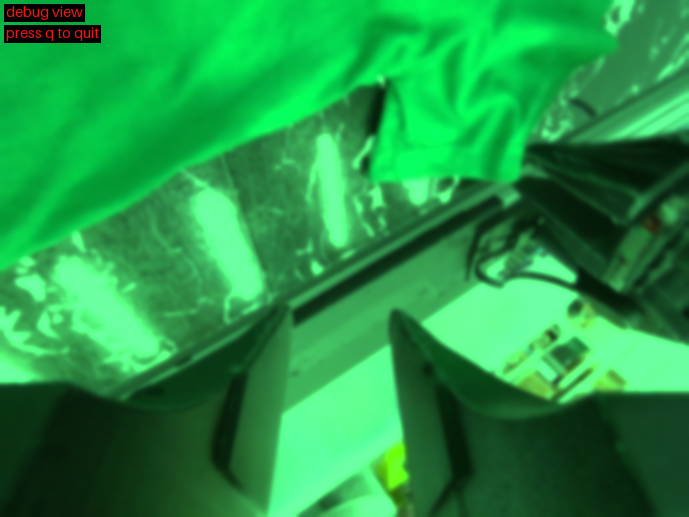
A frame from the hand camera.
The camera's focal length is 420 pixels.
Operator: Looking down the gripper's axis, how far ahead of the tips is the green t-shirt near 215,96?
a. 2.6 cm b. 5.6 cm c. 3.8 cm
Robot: b. 5.6 cm
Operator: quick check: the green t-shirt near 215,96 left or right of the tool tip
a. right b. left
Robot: b. left
